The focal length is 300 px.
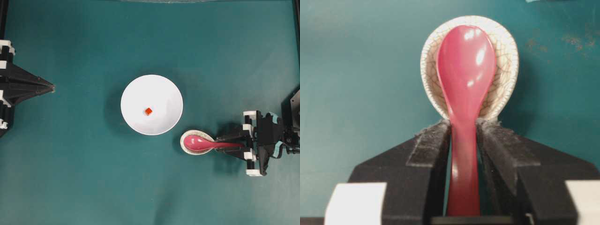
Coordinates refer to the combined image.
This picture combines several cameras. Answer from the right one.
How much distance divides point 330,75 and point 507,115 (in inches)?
5.33

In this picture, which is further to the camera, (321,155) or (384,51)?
(384,51)

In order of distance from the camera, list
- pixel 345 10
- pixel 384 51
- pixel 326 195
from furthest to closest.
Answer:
pixel 345 10, pixel 384 51, pixel 326 195

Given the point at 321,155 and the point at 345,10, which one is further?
the point at 345,10

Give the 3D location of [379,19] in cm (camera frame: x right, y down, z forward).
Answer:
(-5.8, -8.3, 25.7)

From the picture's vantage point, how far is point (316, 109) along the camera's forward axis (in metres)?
0.22

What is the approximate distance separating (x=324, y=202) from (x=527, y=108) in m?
0.14

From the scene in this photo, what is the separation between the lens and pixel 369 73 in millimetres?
228

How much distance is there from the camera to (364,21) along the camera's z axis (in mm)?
257

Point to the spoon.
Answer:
[464, 121]

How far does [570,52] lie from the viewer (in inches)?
8.68

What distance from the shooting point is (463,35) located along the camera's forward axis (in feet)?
0.63

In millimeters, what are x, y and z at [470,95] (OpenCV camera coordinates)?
(13, -13, 179)

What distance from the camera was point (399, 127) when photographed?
20.2 cm

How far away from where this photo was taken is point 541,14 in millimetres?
242

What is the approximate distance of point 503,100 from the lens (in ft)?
0.59

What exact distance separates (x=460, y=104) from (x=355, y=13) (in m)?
0.15

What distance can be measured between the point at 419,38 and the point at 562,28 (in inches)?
4.37
